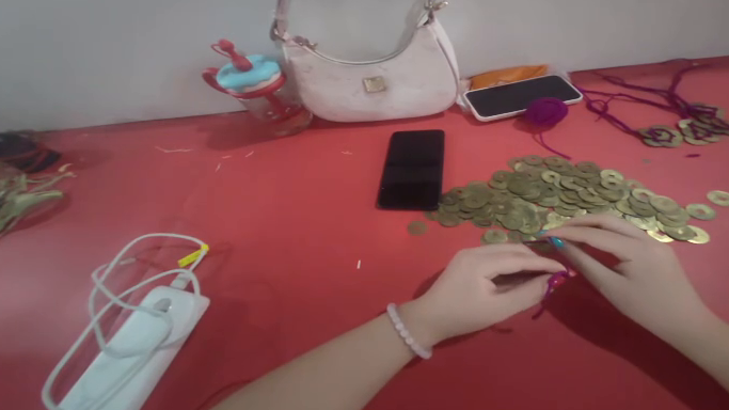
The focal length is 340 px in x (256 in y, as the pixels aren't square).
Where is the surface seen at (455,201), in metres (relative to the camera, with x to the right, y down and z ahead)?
(0.106, -0.006, 0.390)

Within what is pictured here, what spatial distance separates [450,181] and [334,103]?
0.23m

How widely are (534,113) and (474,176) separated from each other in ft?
0.45

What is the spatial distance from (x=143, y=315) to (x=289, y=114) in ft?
1.20

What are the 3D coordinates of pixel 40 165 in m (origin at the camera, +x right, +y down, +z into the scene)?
(-0.621, -0.106, 0.683)

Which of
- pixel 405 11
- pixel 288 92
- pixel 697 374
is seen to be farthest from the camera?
pixel 288 92

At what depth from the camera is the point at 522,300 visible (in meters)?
0.26

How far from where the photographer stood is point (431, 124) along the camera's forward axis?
470 millimetres

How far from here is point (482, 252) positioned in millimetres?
277

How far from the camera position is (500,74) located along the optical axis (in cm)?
45.7

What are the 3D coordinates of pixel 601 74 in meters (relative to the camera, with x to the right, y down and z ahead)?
(0.358, -0.257, 0.440)

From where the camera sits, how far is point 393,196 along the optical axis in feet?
1.38

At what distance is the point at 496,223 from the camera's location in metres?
0.36

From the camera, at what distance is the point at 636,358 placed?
0.28 meters

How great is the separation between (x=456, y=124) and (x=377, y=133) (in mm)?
119

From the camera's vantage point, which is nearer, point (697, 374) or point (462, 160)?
point (697, 374)

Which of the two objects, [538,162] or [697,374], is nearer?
[697,374]

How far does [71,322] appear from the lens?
455mm

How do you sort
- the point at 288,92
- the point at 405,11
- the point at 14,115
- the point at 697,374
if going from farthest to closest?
the point at 14,115 → the point at 288,92 → the point at 405,11 → the point at 697,374

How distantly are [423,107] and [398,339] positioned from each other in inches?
14.06

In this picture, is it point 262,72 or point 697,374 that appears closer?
point 697,374

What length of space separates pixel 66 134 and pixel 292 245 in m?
0.73

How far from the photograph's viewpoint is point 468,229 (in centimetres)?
36.9
